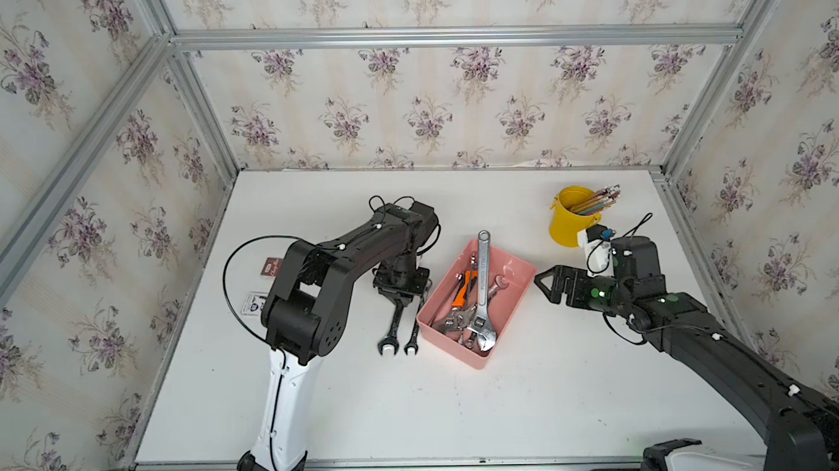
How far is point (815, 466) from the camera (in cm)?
40.9
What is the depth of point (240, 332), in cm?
51.5
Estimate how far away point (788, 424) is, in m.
0.424
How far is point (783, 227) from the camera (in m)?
0.901
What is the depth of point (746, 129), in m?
1.004
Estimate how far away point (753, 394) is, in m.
0.476
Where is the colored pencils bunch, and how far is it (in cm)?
(600, 200), 96.3 cm
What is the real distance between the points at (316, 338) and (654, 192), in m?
0.972
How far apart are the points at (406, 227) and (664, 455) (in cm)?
49.8
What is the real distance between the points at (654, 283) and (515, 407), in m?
0.355
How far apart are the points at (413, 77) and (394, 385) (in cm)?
67.6
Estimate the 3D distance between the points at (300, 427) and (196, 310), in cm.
46.8
